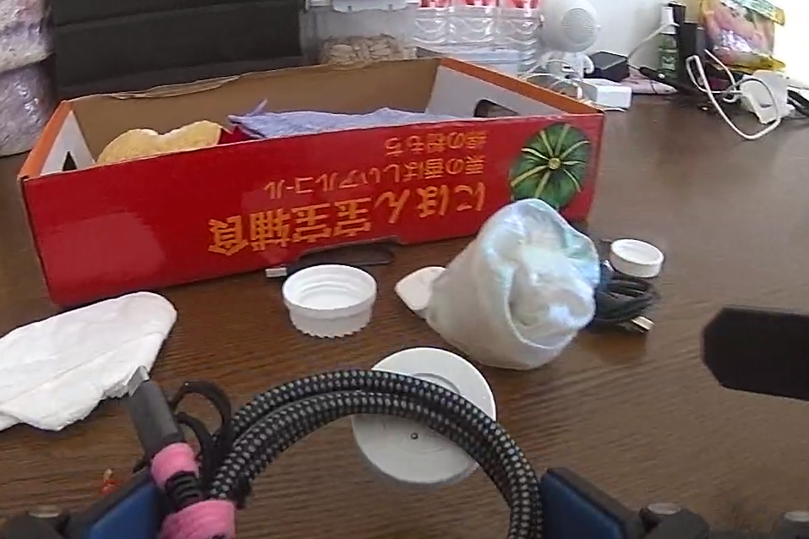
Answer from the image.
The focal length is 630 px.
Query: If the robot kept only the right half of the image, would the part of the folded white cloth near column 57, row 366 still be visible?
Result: No.
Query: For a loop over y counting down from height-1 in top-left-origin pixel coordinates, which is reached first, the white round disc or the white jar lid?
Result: The white round disc.
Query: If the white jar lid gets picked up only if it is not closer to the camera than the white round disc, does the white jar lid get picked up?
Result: Yes.
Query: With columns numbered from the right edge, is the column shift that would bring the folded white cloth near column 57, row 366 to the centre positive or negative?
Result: Negative.
